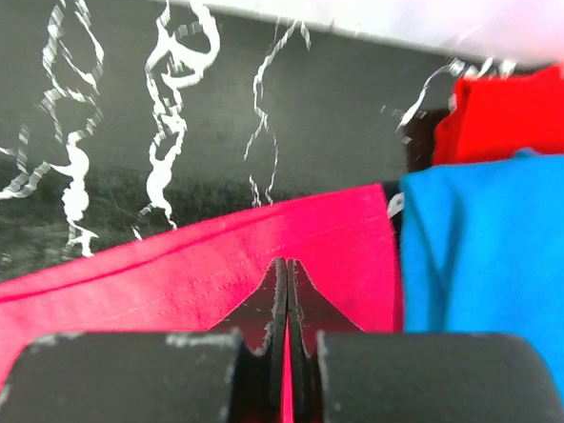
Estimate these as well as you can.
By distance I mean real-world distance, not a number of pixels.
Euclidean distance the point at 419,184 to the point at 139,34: 13.0 centimetres
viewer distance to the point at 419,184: 14.1 centimetres
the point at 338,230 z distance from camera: 16.5 centimetres
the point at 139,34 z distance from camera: 15.8 centimetres
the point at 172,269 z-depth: 15.8 centimetres
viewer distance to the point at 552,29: 15.0 centimetres
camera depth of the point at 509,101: 15.2 centimetres
